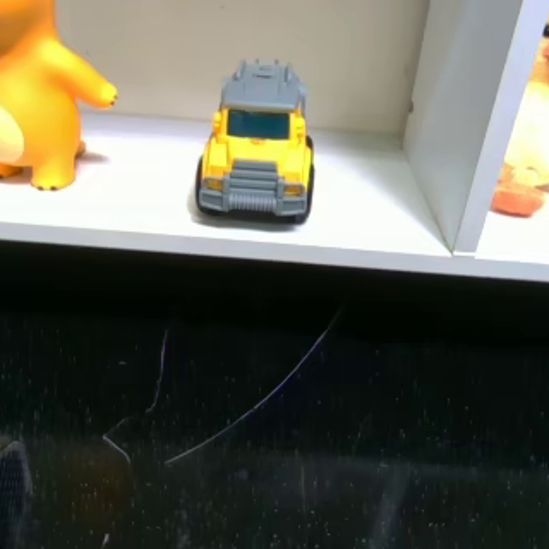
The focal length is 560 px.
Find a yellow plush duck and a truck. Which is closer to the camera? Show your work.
Yellow plush duck: at (544, 151), depth ≈ 33.1 cm
Truck: at (256, 170), depth ≈ 27.9 cm
Depths: 27.9 < 33.1
Closer: truck
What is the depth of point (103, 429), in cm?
30.0
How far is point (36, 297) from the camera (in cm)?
39.6
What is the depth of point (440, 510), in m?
0.271
